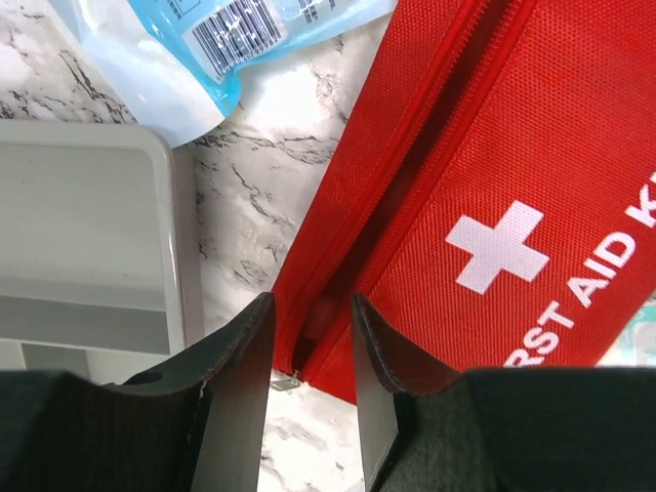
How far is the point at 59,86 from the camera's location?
16.4 cm

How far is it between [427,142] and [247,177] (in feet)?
0.251

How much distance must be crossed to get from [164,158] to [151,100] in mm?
26

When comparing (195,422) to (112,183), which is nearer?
(195,422)

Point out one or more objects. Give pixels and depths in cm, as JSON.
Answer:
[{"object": "shallow grey divided tray", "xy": [81, 224], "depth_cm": 18.2}, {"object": "pouch", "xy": [493, 205], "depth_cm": 13.5}]

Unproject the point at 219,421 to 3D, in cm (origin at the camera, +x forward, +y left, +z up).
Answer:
(8.1, 2.3, -3.5)

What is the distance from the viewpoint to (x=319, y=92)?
15.5 cm

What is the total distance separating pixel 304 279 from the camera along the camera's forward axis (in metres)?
0.159

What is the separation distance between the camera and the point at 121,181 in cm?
17.3

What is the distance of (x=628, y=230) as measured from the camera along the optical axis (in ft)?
0.445

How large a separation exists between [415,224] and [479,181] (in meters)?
0.025

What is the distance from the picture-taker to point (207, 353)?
3.53 inches

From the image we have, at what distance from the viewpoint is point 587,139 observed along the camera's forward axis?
0.413ft

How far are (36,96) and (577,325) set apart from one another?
9.32 inches

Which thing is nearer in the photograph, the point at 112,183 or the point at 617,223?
the point at 617,223

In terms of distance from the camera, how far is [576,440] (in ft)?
0.098

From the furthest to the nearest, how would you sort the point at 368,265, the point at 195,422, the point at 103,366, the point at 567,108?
1. the point at 103,366
2. the point at 368,265
3. the point at 567,108
4. the point at 195,422

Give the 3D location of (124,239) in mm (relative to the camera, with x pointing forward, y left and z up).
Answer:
(182, 94, 5)
